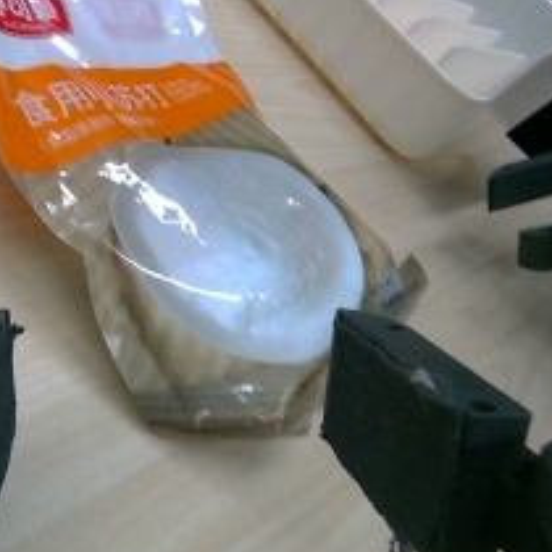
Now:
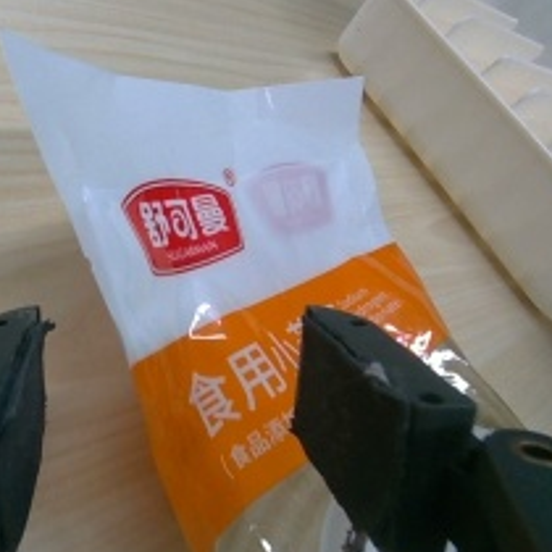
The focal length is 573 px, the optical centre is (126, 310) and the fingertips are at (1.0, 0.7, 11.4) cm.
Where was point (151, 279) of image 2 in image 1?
out of view
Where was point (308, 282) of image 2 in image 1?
[136, 69]
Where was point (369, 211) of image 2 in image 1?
[201, 37]
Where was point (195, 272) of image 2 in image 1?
[29, 40]
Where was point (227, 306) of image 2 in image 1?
[54, 63]
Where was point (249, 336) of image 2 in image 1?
[67, 78]
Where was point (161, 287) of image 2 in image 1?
out of view
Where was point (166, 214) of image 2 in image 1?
out of view
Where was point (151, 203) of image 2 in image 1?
out of view
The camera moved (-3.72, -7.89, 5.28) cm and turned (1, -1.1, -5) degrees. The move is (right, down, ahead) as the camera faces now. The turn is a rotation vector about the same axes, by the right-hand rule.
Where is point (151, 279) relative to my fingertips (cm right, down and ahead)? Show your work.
Match in image 1: out of view, so can't triangulate
Depth by eye: about 12.8 cm
Right of the camera = (x - centre x) * depth / focal length = (151 - 126) * 12.8 / 573 = 0.6 cm
Down from the camera = (y - centre y) * depth / focal length = (279 - 310) * 12.8 / 573 = -0.7 cm
Offset = (right, down, depth) - fingertips = (0.6, -0.7, 12.8) - (1.0, 0.7, 11.4) = (-0.4, -1.4, 1.4) cm
If I closed now, would that point be between the fingertips? no
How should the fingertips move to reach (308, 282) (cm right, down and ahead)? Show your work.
Match in image 1: (136, 69)
Lens distortion: small
Corrected for the turn = (136, 69) rotated by (-1, 1.1, 5) degrees = (167, 83)
Shift in y = 83 - 282 = -199 px
Pixels from centre = 83 - 310 = -227 px
Depth = (focal length * move down - pixels from centre * move ahead) / shift = (573 * (-7.89) - (-227) * 5.28) / (-199) = (-4520.97 - (-1198.56)) / (-199) = -3322.41 / (-199) = 16.7 cm
Right of the camera = (x - centre x) * depth / focal length = (308 - 126) * 16.7 / 573 = 5.3 cm
Down from the camera = (y - centre y) * depth / focal length = (282 - 310) * 16.7 / 573 = -0.8 cm
Offset = (right, down, depth) - fingertips = (5.3, -0.8, 16.7) - (1.0, 0.7, 11.4) = (4.3, -1.5, 5.3) cm
If I closed now, would that point be between the fingertips? no
